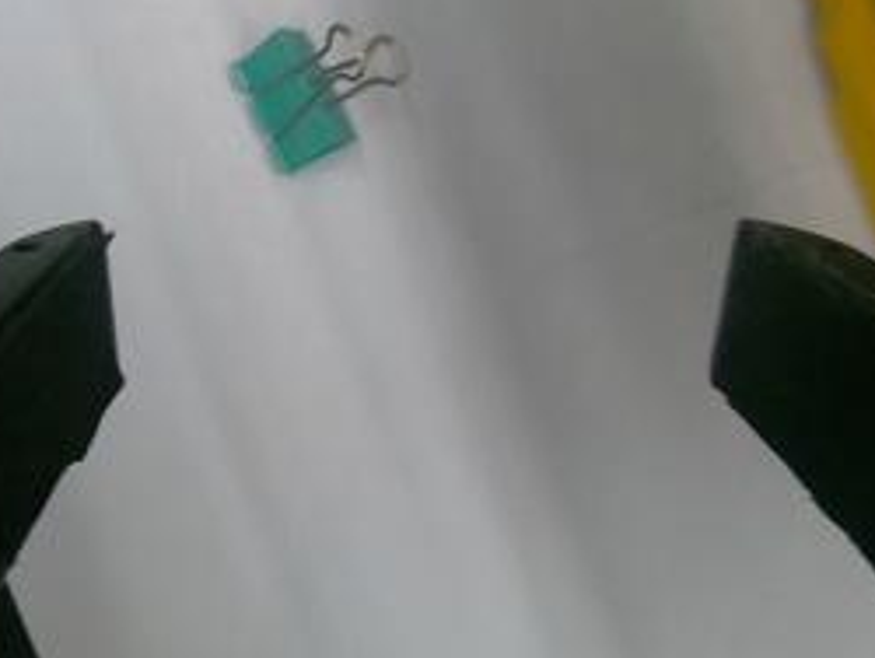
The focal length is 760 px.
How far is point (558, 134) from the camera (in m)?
0.269
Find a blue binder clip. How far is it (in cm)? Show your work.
Position in the image: (285, 75)
Edge pixels: (253, 116), (397, 44)
Span in the image = √((397 − 253)² + (116 − 44)²) = 161 px
Real span ≈ 5.7 cm
Distance = focal length × real span / span in the image = 760 × 5.7 / 161 = 26.9 cm
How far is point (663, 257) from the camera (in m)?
0.272
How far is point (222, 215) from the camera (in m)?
0.267
